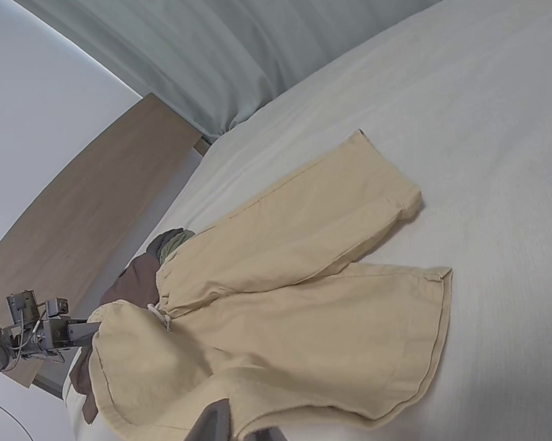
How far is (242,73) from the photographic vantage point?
1.197 m

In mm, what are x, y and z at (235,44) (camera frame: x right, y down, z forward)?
(-155, -797, 1087)

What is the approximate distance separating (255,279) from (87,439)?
490 millimetres

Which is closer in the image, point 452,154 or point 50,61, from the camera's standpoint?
point 452,154

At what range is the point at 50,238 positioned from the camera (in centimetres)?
80.4

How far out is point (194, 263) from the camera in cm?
45.0

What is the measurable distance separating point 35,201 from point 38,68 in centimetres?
79.4

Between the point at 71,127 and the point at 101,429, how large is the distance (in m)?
1.300

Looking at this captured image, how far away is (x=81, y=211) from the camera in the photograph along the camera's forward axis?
3.035ft

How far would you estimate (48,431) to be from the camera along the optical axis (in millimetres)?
548

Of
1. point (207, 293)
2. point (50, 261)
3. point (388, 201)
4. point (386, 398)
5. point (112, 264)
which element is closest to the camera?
point (386, 398)

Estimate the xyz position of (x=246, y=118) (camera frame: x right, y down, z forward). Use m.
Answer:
(-0.142, -0.534, 1.359)

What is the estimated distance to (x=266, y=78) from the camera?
1186 mm

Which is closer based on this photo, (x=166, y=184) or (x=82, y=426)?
(x=82, y=426)

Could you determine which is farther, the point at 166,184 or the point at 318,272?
the point at 166,184

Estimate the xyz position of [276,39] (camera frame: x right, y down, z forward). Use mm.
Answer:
(26, -787, 1059)

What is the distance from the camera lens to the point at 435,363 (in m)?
0.145

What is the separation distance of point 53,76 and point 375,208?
1.630 meters

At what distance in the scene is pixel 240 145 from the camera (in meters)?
0.989

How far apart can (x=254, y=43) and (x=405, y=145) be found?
1.059m

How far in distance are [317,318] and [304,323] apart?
0.013m

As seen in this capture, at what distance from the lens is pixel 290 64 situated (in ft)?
3.706

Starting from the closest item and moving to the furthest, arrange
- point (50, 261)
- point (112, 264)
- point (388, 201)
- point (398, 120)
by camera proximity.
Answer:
point (388, 201) < point (398, 120) < point (50, 261) < point (112, 264)
